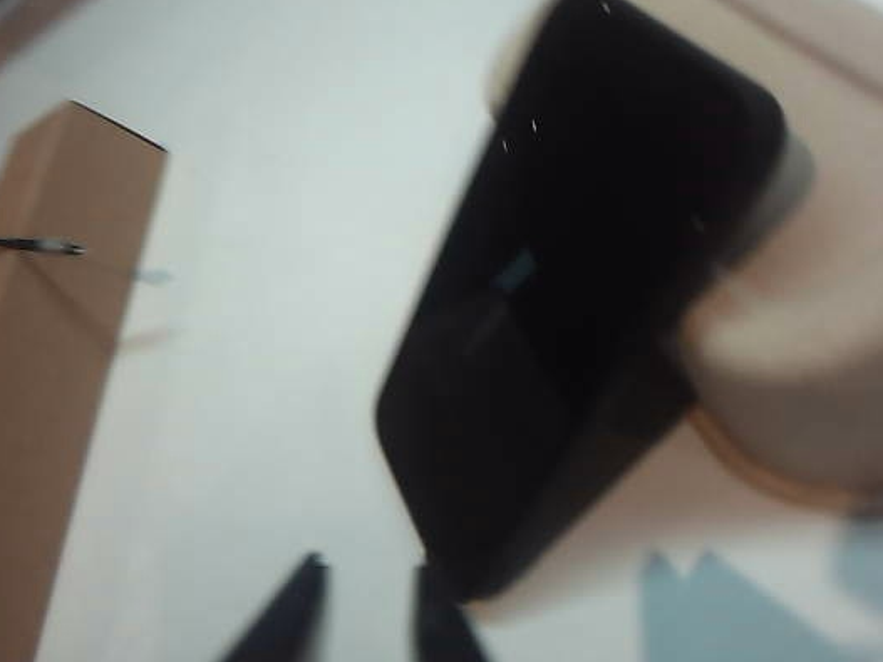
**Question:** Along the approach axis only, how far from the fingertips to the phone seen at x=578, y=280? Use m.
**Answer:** ~0.086 meters.

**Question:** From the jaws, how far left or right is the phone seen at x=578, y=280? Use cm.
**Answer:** Right: 3.7 centimeters.

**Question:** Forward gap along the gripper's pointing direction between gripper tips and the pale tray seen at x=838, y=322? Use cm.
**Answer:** ~5.9 centimeters.

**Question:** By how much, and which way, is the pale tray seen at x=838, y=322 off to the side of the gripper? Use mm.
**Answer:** Right: 82 millimeters.

